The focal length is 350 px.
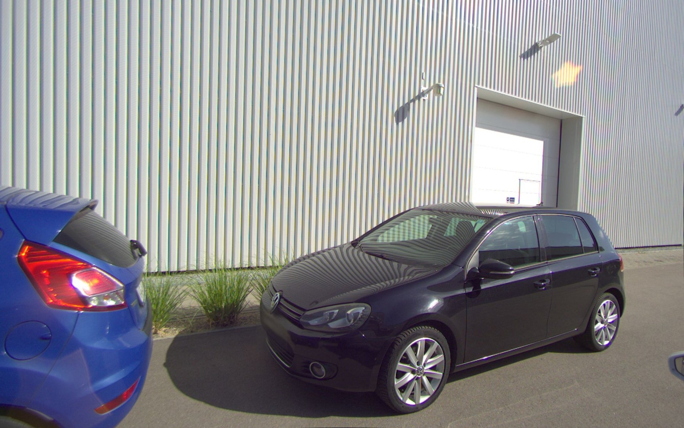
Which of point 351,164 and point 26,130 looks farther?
point 351,164

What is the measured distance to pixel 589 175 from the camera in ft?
39.6

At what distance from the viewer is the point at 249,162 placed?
21.0 feet

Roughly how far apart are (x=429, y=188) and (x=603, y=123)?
8365mm

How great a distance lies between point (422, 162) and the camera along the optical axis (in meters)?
8.42

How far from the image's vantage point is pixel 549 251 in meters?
3.39

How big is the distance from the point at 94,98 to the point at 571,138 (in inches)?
515

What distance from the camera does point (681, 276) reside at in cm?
783

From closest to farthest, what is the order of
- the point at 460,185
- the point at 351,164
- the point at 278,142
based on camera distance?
1. the point at 278,142
2. the point at 351,164
3. the point at 460,185

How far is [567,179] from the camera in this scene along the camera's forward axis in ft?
38.9

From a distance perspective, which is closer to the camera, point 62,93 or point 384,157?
point 62,93

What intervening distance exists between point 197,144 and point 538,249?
5260mm

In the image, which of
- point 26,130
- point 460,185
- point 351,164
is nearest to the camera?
point 26,130

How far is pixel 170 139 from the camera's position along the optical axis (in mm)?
5725

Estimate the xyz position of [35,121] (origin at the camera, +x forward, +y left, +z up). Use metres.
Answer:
(4.94, 4.36, 1.29)

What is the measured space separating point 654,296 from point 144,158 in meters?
8.63

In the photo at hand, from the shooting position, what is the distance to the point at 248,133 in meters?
6.40

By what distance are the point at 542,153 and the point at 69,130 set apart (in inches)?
495

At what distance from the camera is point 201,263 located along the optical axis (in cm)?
620

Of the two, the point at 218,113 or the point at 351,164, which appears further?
the point at 351,164

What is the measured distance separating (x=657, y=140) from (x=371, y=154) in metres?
14.2

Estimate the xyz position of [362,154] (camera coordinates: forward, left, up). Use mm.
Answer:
(7562, -392, 1274)

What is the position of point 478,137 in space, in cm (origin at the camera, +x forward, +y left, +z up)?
(1025, -391, 222)
